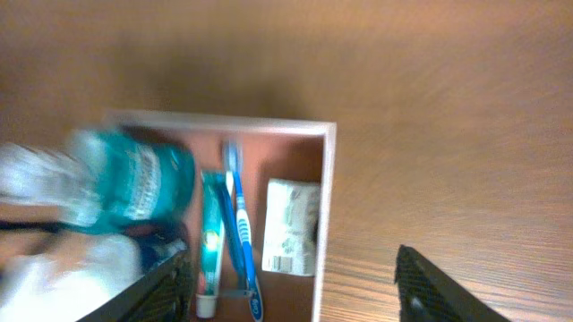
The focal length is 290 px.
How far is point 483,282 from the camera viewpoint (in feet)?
0.874

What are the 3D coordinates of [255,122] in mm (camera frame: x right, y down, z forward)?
(-32, -43, 330)

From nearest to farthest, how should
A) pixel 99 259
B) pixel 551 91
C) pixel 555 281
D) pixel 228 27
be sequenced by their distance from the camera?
pixel 99 259
pixel 555 281
pixel 551 91
pixel 228 27

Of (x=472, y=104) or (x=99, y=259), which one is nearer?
(x=99, y=259)

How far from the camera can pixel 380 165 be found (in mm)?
298

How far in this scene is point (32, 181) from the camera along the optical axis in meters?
0.160

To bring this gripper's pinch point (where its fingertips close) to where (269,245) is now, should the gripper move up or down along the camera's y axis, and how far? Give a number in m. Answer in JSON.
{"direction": "down", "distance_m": 0.047}

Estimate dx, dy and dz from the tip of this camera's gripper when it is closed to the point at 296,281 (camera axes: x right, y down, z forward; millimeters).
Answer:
(13, 90, 202)

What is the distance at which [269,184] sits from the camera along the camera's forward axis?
284 mm

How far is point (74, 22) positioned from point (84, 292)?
380 mm

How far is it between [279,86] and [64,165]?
0.220 metres

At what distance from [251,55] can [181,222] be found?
0.682ft

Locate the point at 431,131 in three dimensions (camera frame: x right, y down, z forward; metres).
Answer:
(0.149, -0.029, 0.292)

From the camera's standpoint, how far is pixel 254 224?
12.26 inches

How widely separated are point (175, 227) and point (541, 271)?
35.0 cm

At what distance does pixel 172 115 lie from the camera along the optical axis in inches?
13.81

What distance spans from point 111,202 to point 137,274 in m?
0.066

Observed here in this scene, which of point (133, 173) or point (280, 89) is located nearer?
point (133, 173)

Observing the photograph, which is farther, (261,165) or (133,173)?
(261,165)

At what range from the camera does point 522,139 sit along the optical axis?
0.905 ft

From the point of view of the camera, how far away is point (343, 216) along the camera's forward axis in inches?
11.72

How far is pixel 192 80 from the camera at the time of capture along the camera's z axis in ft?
1.155

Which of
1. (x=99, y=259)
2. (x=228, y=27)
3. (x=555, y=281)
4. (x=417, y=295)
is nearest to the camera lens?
(x=417, y=295)

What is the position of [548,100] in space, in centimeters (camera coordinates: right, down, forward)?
(25.4, -5.7, 27.6)

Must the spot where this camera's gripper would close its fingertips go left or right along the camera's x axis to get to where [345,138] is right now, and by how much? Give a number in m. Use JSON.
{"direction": "right", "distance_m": 0.065}

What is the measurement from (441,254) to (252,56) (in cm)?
29.0

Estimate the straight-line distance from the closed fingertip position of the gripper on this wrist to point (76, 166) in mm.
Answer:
160
